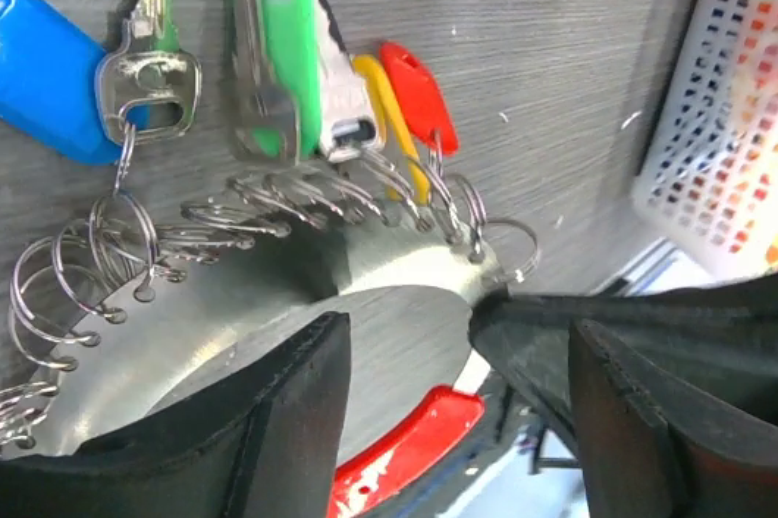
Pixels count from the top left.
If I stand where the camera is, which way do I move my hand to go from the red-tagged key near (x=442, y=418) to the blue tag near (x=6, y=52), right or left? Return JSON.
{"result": "left"}

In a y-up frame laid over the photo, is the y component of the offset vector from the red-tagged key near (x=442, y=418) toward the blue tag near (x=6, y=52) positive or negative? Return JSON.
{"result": "positive"}

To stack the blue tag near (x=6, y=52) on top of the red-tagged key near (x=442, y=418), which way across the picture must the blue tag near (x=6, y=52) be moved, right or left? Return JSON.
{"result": "right"}

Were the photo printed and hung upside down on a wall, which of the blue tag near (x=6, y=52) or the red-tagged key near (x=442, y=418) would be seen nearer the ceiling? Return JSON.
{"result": "the red-tagged key"}

